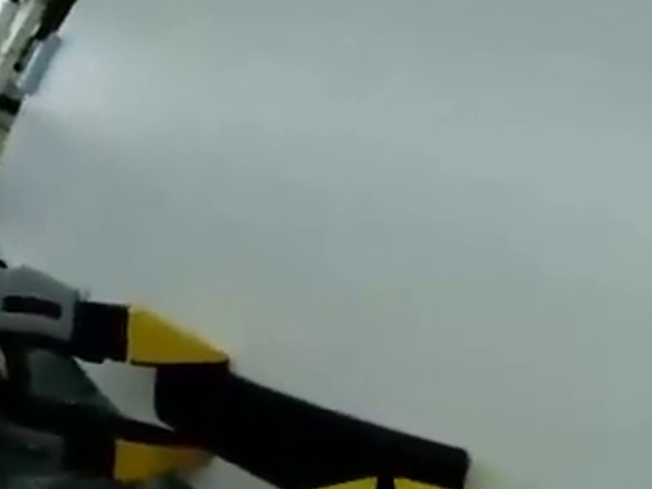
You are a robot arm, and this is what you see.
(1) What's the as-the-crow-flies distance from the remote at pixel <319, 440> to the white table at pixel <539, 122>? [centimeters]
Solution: 14.0 cm
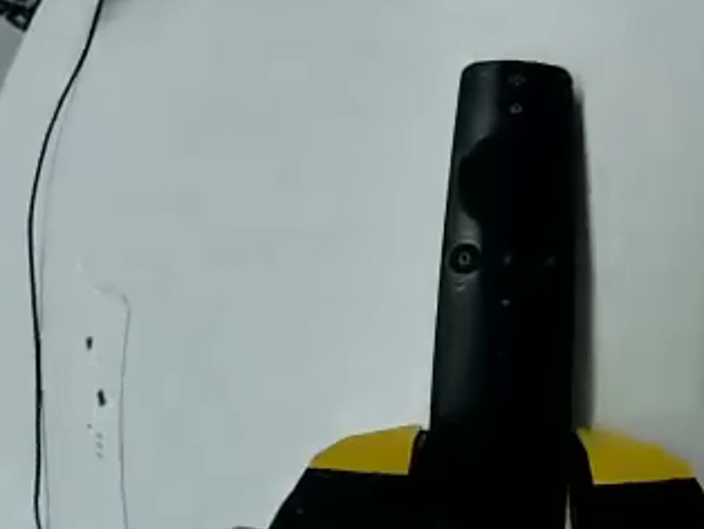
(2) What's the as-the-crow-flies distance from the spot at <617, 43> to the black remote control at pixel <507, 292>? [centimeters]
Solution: 9.7 cm
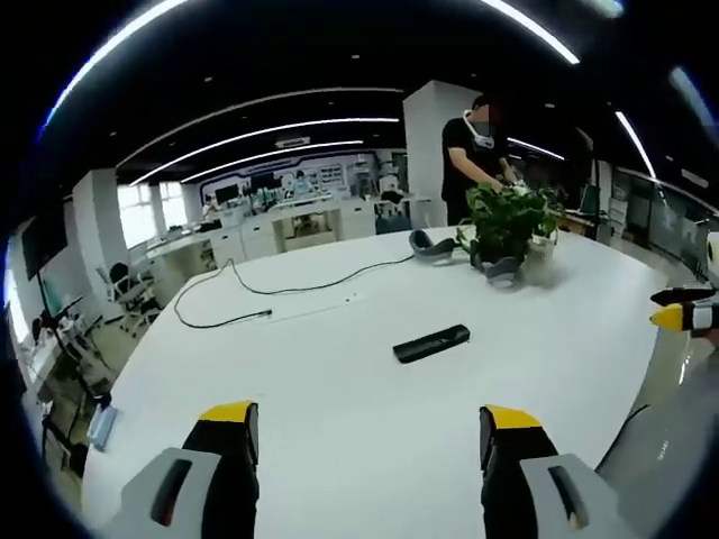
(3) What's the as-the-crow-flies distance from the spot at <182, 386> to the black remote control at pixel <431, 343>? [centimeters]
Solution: 49.5 cm
